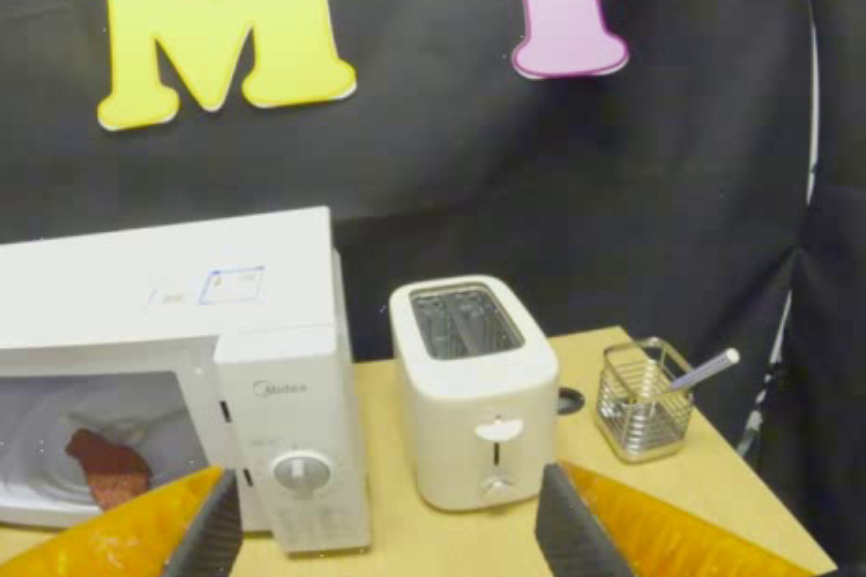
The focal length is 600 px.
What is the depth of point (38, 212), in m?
0.77
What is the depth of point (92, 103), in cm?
74.2
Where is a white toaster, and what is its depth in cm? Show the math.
Position in the image: (478, 358)
Edge pixels: (406, 401), (557, 380)
Size in pixels = sqrt((557 - 406)^2 + (401 - 380)^2) = 152 px
Real size ≈ 12.1 cm
Depth = focal length * real size / size in pixels = 600 * 12.1 / 152 = 47.8 cm
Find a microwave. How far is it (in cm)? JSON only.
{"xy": [154, 336], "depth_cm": 38.1}
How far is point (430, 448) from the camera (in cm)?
47.1
